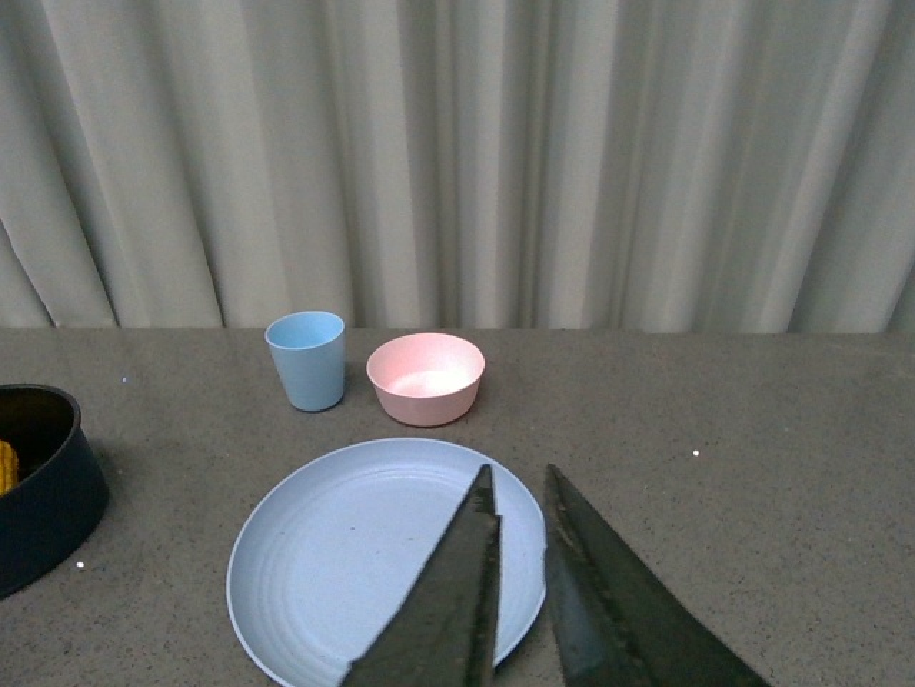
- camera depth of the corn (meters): 0.481
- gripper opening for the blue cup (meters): 0.065
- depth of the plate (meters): 0.419
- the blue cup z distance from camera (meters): 0.545
